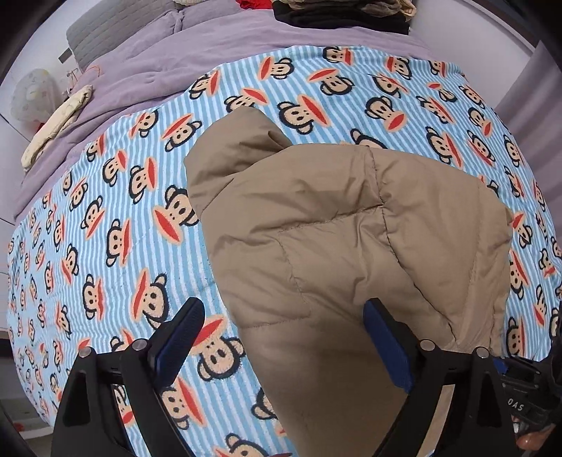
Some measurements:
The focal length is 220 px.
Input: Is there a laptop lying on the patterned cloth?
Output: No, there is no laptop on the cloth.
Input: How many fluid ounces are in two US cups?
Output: Two US cups contain 16 US fluid ounces.
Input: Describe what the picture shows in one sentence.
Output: A crumpled tan piece of fabric lies on a blue-and-white striped cloth printed with cartoon animal faces, with black gripper fingers reaching in from the bottom.
Input: Camera-to-point @ (x=351, y=246) range (centimetres)? Just the number.
Output: 16.5
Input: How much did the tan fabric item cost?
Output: Can't tell from the photo.
